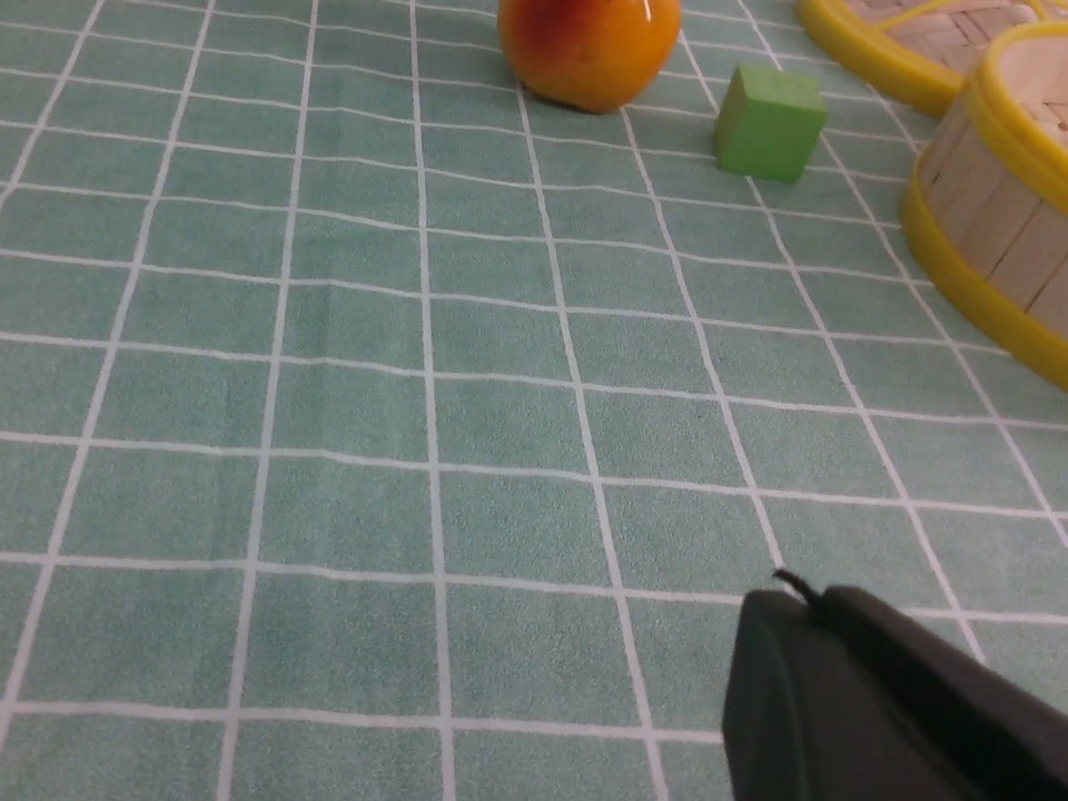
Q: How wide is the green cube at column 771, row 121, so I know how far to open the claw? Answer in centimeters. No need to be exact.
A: Approx. 4 centimeters.
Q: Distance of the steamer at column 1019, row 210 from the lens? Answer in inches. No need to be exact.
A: Approx. 14 inches.
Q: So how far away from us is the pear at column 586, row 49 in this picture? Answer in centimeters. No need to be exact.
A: Approx. 43 centimeters.
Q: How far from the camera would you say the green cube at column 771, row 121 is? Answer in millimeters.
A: Approx. 437 millimeters.
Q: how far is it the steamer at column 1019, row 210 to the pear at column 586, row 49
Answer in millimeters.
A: Approx. 179 millimeters.
